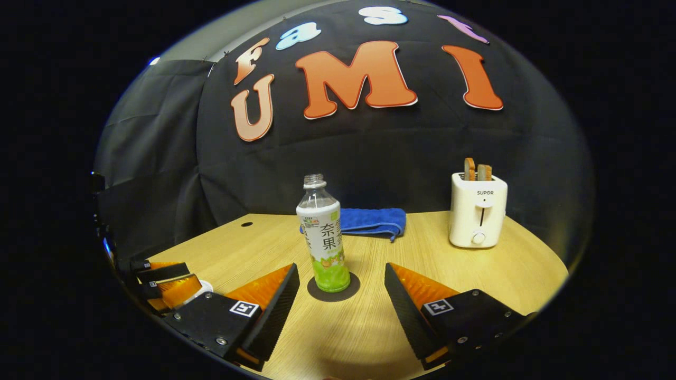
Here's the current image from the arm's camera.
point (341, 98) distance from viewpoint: 42.8 cm.
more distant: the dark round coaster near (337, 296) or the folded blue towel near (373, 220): The folded blue towel.
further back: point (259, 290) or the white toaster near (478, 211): The white toaster near (478, 211).
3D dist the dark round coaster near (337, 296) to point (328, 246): 11.1 cm.
